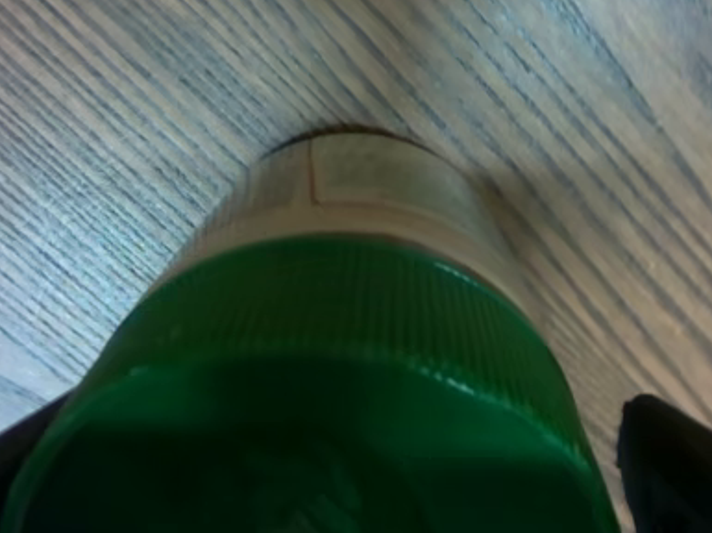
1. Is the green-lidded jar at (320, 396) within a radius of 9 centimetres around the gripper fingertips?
Yes
